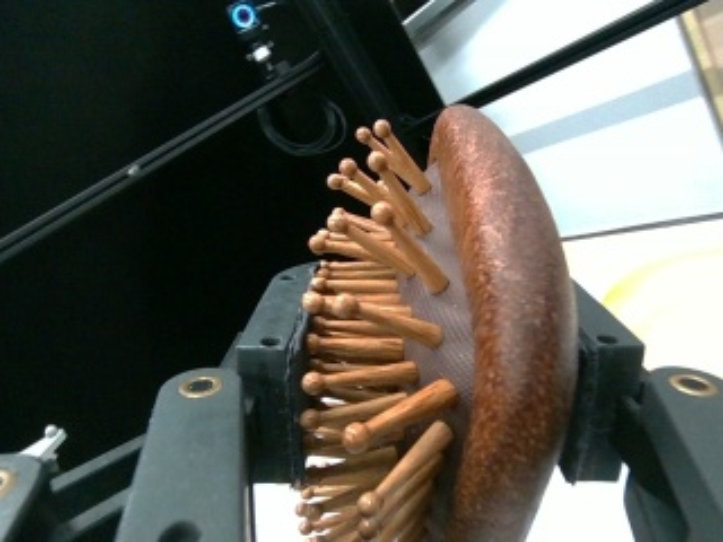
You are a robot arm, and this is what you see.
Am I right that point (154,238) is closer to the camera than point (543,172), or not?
Yep

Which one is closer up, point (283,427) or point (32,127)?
Point (283,427)

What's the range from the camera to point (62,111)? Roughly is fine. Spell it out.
One hundred thirteen centimetres

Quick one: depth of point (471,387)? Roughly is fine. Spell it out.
Seven centimetres

